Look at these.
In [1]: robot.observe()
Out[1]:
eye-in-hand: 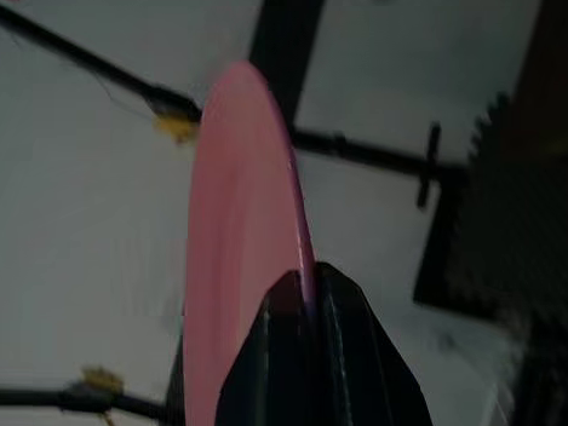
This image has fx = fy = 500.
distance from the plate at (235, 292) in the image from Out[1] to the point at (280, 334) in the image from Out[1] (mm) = 136
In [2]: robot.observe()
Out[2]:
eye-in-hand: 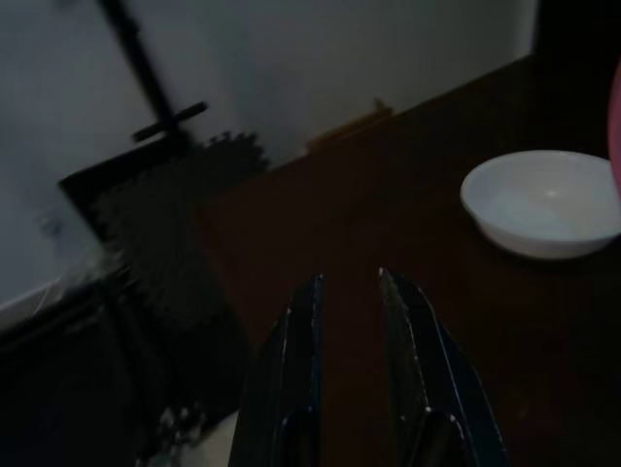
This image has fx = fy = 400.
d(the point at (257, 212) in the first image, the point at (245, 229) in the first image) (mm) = 20
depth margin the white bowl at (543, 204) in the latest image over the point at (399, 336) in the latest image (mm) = 340
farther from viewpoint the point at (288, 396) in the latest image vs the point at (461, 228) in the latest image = point at (461, 228) in the latest image
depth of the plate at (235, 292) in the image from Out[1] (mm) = 213
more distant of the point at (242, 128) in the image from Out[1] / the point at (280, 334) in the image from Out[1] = point at (242, 128) in the image from Out[1]
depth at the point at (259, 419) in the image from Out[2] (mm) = 66
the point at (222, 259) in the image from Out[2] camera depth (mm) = 485
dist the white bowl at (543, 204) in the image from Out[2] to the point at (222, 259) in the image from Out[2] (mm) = 366
